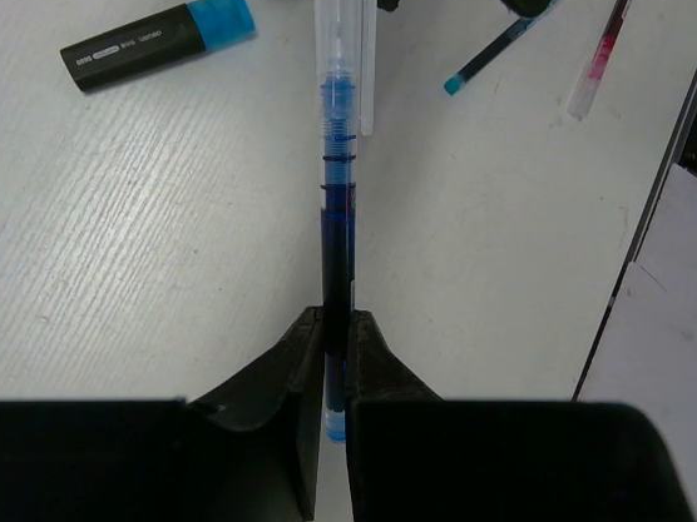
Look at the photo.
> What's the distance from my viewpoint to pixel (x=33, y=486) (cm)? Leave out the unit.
3.0
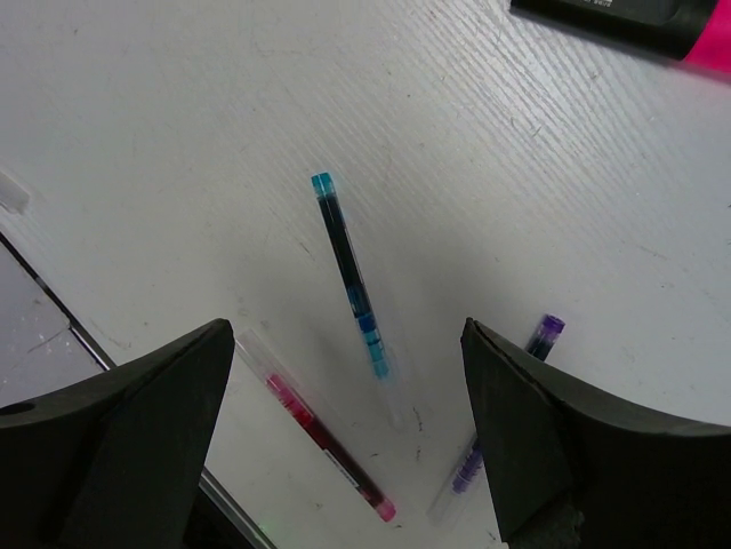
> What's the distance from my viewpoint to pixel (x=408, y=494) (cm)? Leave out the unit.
26.7
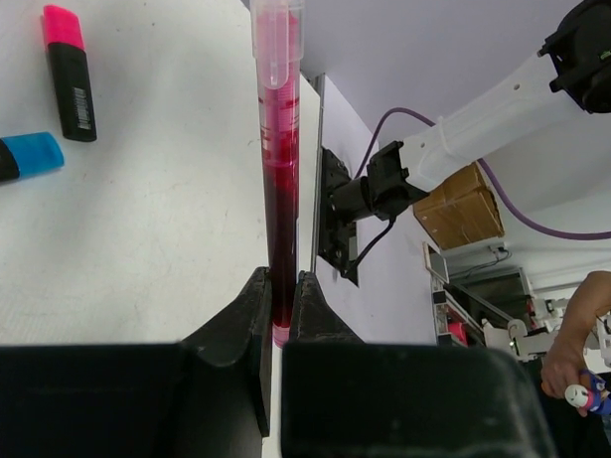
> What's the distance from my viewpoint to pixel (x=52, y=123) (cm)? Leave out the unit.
28.7
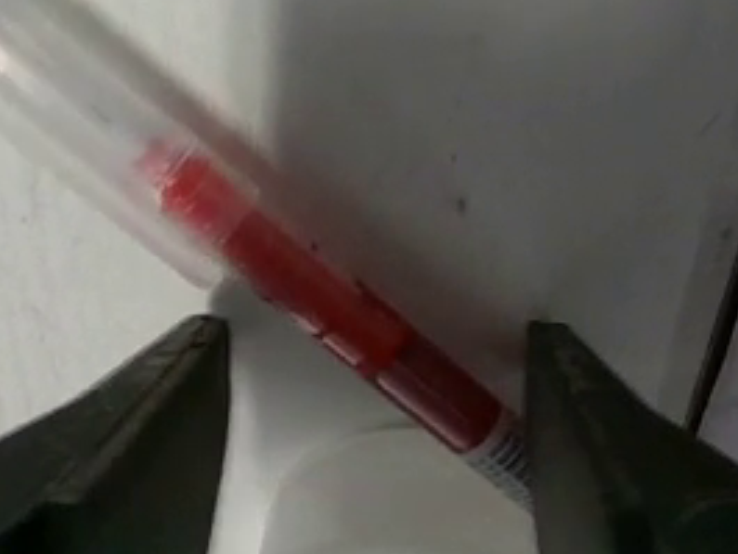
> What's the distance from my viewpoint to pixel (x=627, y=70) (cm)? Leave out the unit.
12.4
